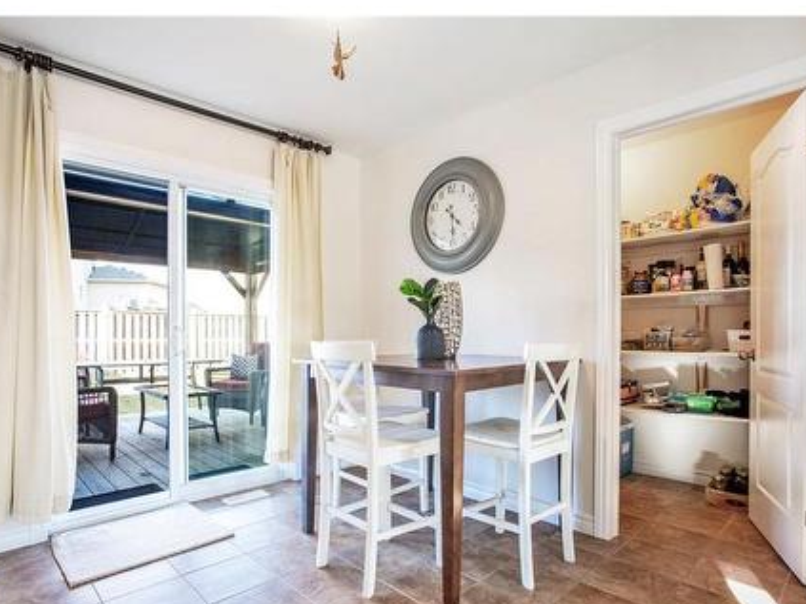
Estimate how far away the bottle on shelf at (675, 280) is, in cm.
316.0
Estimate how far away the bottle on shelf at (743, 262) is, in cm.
293.6
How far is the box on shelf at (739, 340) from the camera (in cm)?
281.2
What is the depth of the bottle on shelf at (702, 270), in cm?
310.7
